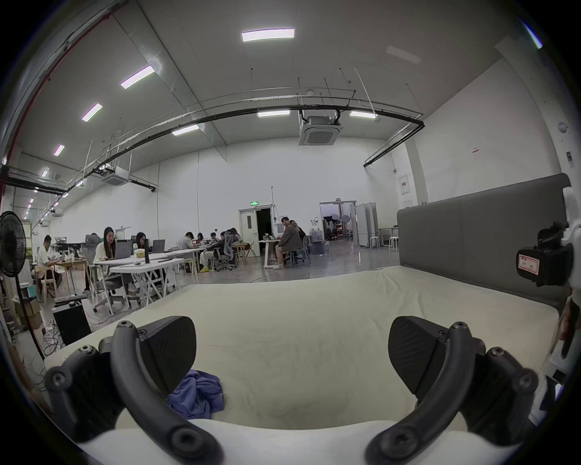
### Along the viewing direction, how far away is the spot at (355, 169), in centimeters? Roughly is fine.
748

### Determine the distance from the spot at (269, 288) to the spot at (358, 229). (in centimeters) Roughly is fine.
683

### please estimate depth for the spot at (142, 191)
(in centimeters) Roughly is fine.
687

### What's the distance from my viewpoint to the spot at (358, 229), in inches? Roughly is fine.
286

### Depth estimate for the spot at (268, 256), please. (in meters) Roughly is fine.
4.62

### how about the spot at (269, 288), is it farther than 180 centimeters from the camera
no

